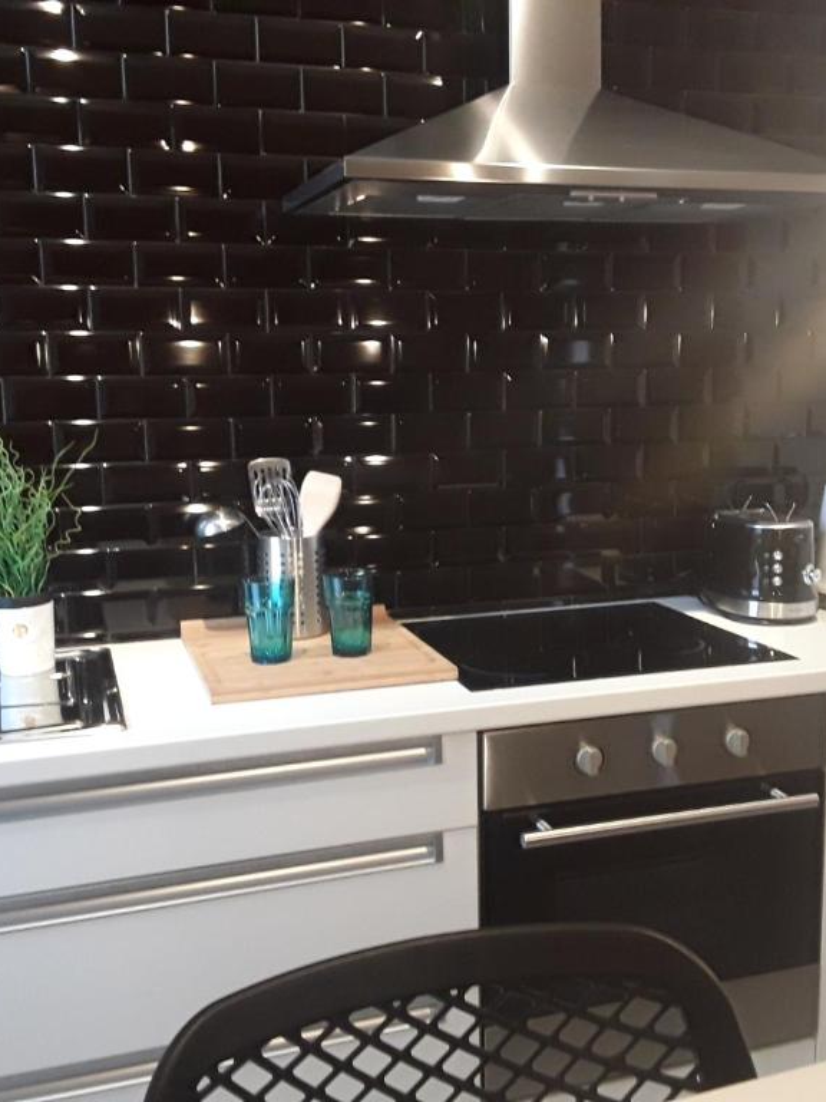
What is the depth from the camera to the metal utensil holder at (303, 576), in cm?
212.7
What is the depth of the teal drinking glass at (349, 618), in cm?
200.4
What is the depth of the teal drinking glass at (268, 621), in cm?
196.2
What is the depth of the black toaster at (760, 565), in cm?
227.9
